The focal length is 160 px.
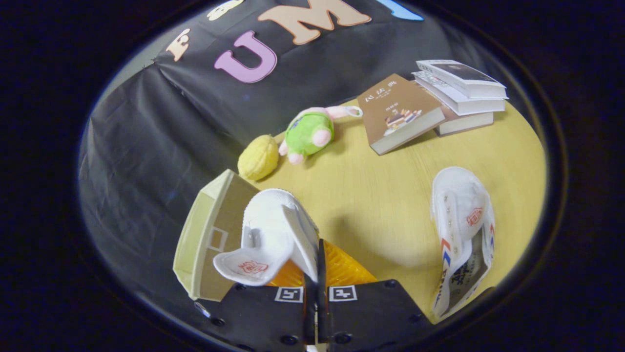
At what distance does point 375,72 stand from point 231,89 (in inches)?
28.16

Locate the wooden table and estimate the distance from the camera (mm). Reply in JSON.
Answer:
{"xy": [380, 196], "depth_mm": 260}

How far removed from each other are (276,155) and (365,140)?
294 mm

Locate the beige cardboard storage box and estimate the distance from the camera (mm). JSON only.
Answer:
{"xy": [207, 239], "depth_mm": 174}

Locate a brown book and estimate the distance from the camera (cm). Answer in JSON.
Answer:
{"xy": [398, 112], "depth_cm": 26.5}

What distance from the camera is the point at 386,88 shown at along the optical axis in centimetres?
33.8

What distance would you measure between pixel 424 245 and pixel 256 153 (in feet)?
1.646

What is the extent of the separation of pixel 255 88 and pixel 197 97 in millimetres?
420

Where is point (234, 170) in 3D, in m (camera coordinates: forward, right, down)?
(0.925, -0.524, -0.087)

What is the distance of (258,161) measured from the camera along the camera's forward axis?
0.468 meters

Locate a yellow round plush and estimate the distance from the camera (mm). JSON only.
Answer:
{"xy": [258, 158], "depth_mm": 468}

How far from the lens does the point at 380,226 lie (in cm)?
23.0

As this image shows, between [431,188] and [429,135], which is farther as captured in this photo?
[429,135]

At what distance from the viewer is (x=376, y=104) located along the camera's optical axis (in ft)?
1.115

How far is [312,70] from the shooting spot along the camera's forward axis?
1.755ft

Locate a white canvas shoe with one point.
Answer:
(274, 229)

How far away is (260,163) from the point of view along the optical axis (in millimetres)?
470

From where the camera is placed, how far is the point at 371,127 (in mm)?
311

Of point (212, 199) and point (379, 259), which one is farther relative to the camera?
point (212, 199)

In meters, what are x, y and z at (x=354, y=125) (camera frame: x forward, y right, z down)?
(0.419, 0.107, -0.184)

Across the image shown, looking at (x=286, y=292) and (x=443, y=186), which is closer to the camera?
(x=286, y=292)

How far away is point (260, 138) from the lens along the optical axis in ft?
1.731
